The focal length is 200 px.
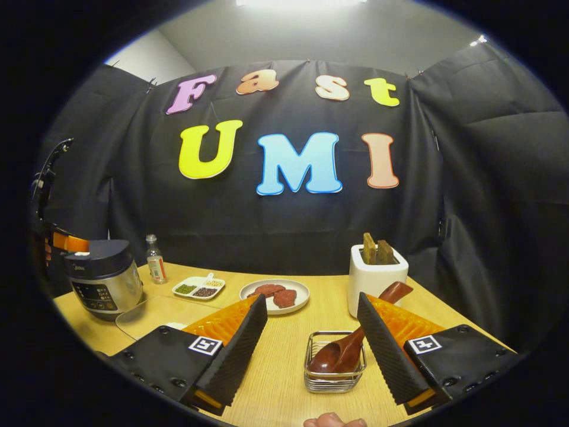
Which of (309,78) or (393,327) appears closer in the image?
(393,327)

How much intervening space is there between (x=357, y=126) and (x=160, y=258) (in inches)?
41.34

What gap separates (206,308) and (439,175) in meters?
1.14

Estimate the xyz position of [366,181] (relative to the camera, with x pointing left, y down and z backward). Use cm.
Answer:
(-35.3, -16.0, -75.9)

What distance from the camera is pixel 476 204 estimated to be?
0.48 meters

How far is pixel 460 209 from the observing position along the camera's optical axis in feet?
1.91

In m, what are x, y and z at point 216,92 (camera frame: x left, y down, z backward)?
(0.408, -0.749, -0.796)

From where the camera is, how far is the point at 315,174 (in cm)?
76.3

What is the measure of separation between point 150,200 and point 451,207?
1479mm

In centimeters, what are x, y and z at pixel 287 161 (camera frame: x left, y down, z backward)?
(-0.7, -24.9, -76.9)

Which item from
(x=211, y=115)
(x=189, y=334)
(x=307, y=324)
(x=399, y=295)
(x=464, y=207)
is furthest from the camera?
(x=211, y=115)

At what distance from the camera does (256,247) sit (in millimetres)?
770

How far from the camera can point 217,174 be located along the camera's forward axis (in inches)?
29.99

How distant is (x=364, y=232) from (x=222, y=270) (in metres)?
0.65

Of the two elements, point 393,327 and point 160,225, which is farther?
point 160,225

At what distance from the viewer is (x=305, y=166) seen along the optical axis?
76.6 cm

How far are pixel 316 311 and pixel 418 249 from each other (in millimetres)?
649

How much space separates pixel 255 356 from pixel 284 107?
1027 millimetres

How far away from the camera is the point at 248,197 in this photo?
2.539 feet

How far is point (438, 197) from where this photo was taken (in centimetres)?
69.9

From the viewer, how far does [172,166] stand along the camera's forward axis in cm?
77.8

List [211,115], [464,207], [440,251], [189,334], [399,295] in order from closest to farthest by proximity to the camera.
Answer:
[189,334] → [399,295] → [464,207] → [440,251] → [211,115]
